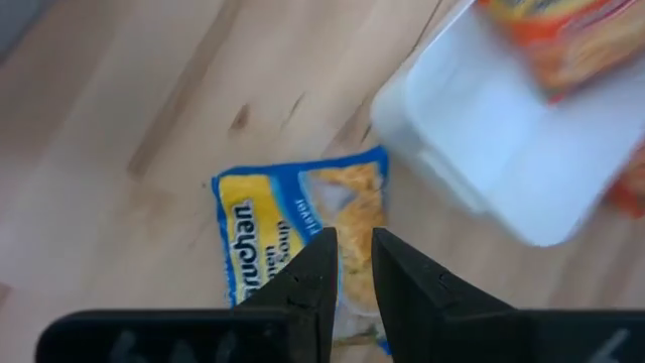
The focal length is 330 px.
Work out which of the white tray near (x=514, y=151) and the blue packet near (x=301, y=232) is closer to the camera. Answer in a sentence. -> When the white tray near (x=514, y=151) and the blue packet near (x=301, y=232) are compared by distance to the camera, the closer is the blue packet.
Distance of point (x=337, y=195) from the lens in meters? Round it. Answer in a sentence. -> The estimated depth of point (x=337, y=195) from the camera is 0.21 metres.
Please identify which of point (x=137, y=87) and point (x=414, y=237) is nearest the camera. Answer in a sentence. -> Of the two, point (x=137, y=87) and point (x=414, y=237), the one nearest the camera is point (x=137, y=87).
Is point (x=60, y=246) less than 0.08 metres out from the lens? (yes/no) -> No
